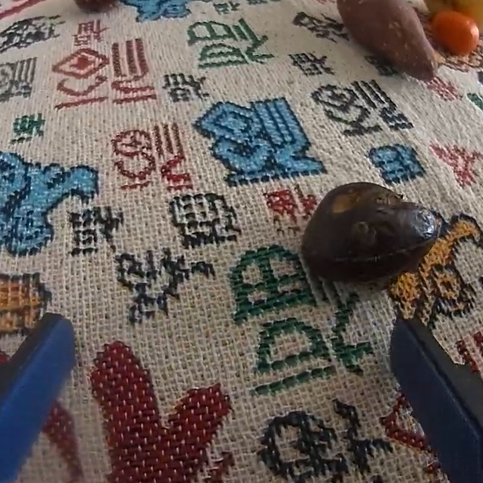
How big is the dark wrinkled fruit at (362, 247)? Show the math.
Physical size: about 3.1 cm
Opposite edges: (344, 281), (393, 191)
Size in the image = sqrt((393 - 344)^2 + (281 - 191)^2) = 102 px
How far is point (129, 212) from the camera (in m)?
0.144
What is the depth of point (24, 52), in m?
0.215
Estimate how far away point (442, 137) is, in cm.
17.7
